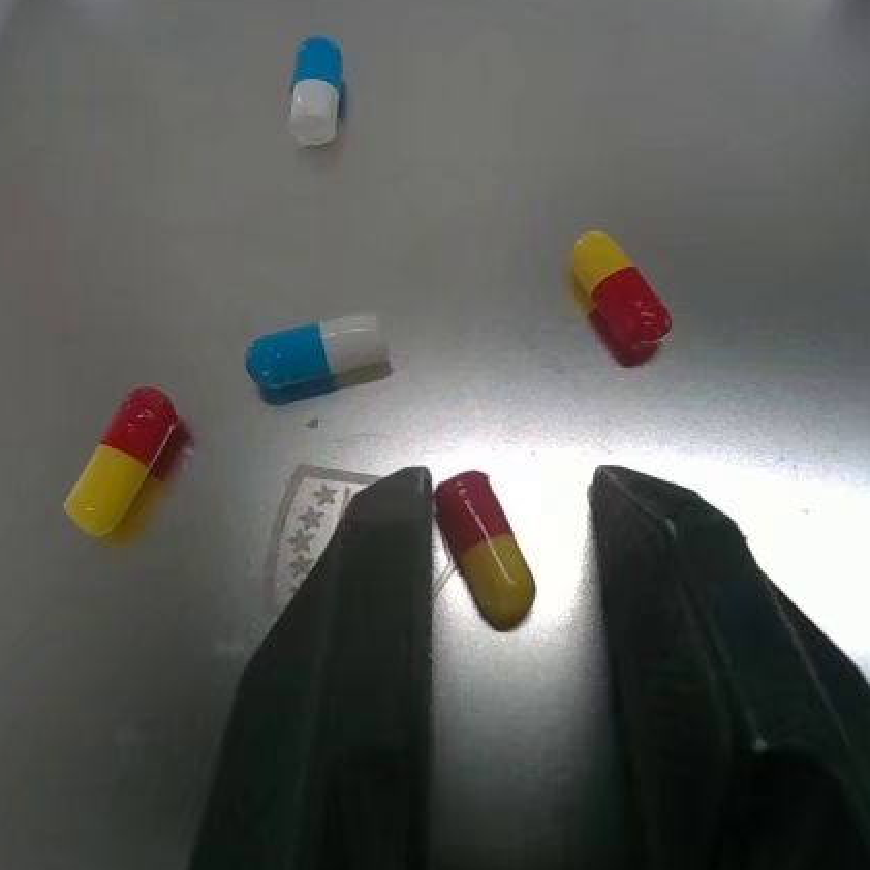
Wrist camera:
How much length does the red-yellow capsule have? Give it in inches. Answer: 0.8
